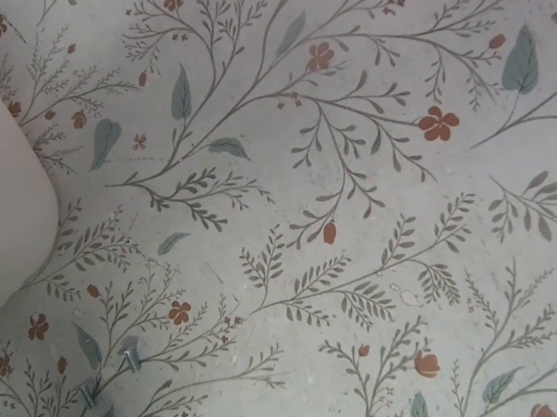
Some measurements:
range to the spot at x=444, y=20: 0.248 m
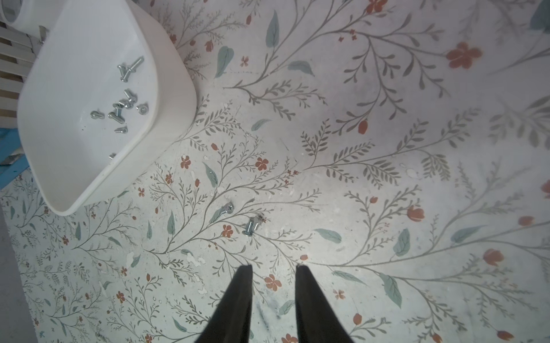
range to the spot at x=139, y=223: 0.285 m
